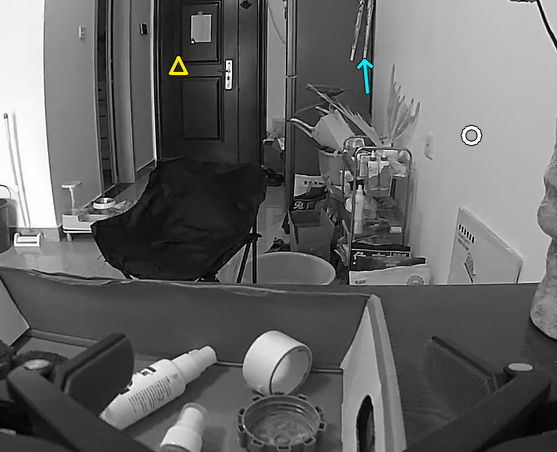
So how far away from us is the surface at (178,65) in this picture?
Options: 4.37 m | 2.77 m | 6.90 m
4.37 m

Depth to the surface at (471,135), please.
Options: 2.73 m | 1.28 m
1.28 m

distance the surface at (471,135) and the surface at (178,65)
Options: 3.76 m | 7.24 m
3.76 m

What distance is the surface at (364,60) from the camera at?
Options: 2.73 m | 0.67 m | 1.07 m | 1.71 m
2.73 m

